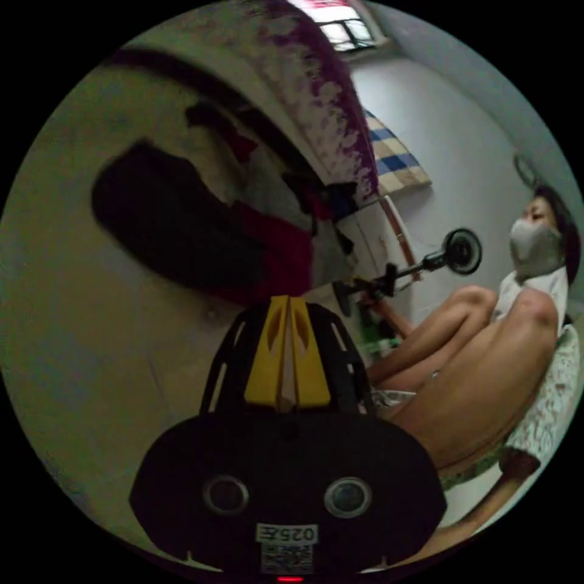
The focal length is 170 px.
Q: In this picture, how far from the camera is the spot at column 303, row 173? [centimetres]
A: It's about 110.2 cm away.
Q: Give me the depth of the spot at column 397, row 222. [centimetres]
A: Roughly 114.8 cm.
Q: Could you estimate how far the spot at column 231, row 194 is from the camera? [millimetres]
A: Approximately 467 mm.
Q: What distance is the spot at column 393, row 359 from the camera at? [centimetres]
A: The depth is 47.8 cm.
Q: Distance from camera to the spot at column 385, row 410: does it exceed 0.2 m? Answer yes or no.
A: Yes
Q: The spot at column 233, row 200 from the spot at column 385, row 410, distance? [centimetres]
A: ~75.2 cm
